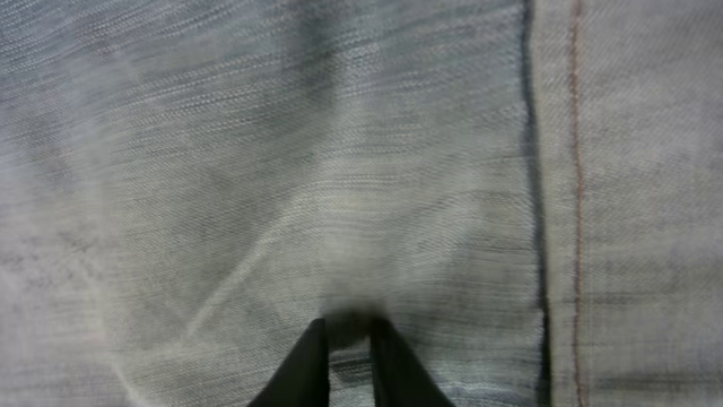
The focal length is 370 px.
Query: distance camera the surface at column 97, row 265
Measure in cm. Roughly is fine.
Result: Approximately 11 cm
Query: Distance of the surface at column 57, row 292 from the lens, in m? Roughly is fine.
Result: Approximately 0.11 m
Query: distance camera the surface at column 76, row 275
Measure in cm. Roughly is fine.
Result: Approximately 11 cm
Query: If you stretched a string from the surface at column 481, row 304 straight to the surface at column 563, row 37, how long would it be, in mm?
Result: Approximately 57 mm
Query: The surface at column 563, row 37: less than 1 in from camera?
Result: No
